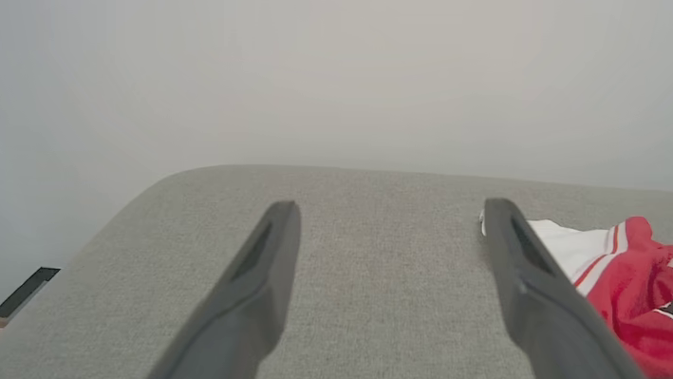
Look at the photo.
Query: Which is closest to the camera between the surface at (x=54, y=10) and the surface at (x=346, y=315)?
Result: The surface at (x=346, y=315)
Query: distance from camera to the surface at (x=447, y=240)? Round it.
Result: 0.40 m
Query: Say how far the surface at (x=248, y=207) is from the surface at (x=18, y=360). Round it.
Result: 0.20 m
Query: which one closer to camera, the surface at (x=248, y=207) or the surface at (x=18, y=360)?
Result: The surface at (x=18, y=360)
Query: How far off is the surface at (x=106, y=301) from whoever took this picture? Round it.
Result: 0.37 m
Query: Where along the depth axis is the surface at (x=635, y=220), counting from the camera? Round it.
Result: 0.36 m
